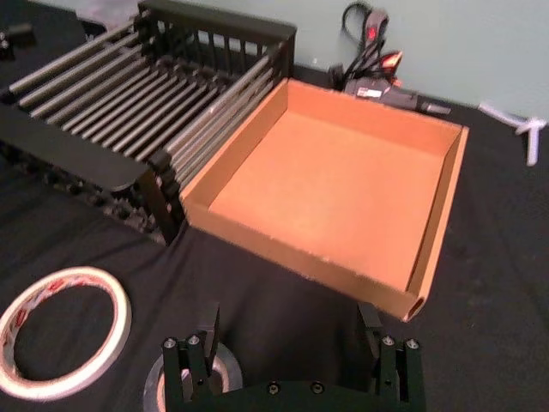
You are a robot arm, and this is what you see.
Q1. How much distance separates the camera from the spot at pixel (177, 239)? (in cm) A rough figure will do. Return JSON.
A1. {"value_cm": 30}

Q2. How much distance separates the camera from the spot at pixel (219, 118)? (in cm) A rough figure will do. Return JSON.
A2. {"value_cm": 30}

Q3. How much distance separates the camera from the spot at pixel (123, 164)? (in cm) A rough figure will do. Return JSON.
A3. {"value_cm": 23}

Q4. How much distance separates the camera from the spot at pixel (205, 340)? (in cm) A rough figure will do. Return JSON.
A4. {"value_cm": 16}

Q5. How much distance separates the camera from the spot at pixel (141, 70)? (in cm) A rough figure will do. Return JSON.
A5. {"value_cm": 45}

